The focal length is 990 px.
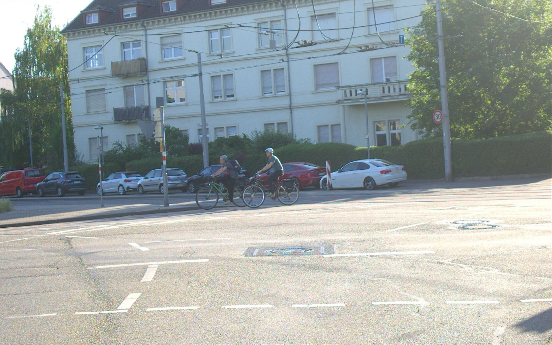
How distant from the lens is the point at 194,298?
10.0 metres

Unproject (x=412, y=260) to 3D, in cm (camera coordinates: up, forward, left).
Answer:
(-118, 1287, -180)

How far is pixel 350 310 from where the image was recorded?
9.21 m

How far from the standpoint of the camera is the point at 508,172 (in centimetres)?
4350

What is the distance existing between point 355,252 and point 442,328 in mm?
5565

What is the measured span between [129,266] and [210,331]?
504 centimetres

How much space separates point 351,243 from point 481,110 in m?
38.9

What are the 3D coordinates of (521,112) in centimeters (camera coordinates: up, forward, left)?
(277, 4875, -1222)

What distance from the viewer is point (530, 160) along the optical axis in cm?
4335

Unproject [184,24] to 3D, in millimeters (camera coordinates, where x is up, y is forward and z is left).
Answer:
(11167, 76420, 6995)

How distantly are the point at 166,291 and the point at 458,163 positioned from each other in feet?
117

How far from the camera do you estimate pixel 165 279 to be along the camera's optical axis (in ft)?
38.6

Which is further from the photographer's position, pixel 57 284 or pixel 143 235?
pixel 143 235

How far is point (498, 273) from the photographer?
1137 centimetres

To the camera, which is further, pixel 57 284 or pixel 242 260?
pixel 242 260

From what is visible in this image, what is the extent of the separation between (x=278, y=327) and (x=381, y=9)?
6176 centimetres

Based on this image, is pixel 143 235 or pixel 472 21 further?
pixel 472 21

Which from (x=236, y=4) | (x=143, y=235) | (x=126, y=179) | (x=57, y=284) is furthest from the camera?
(x=236, y=4)

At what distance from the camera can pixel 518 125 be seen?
49591mm

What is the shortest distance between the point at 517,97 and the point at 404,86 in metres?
16.7

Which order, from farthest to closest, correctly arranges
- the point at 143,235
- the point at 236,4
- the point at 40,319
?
1. the point at 236,4
2. the point at 143,235
3. the point at 40,319

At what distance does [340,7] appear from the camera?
229 ft

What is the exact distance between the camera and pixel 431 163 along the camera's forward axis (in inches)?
1825
